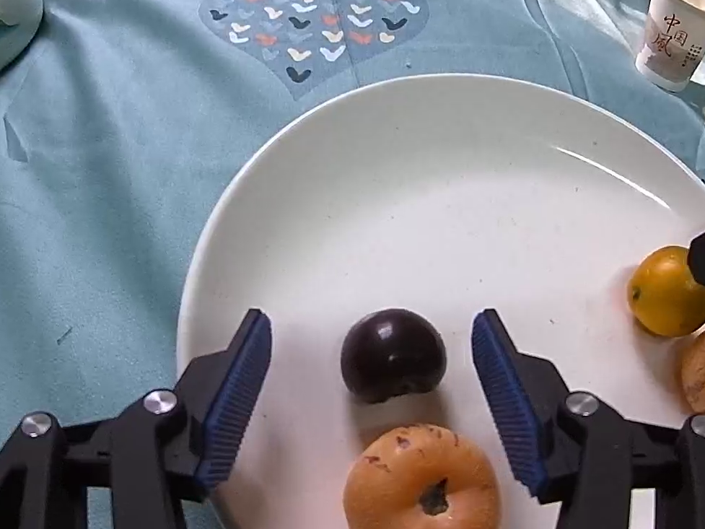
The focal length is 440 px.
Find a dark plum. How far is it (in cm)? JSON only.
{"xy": [393, 356], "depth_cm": 12.4}
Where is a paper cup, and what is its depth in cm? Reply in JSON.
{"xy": [682, 42], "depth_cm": 27.2}
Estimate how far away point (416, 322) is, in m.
0.131
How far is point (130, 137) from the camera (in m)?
0.201
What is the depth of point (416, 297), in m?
0.166
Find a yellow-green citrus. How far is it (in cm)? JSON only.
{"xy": [670, 293], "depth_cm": 14.5}
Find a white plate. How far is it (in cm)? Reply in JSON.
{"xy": [442, 193], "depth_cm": 19.9}
